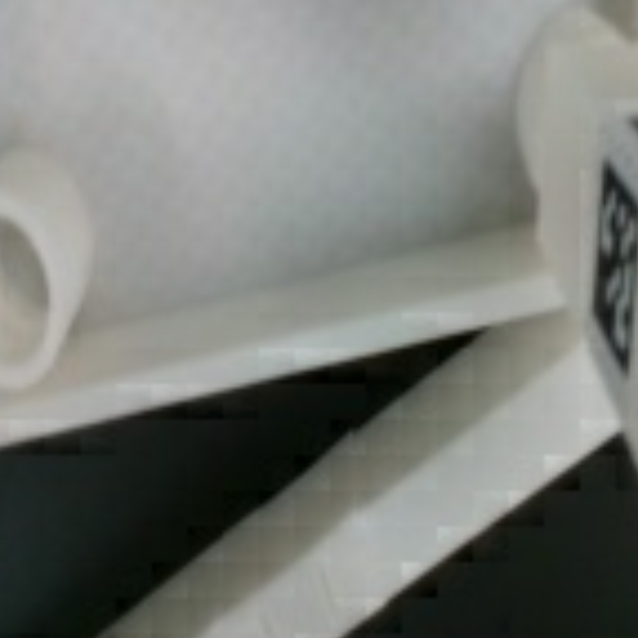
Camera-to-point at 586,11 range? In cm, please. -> ~20.4 cm
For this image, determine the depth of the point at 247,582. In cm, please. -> ~22.7 cm
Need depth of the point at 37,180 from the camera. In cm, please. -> ~20.9 cm
